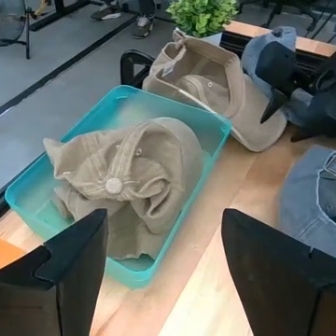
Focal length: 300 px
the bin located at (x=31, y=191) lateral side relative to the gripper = Left
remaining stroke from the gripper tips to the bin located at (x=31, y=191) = 0.249 meters
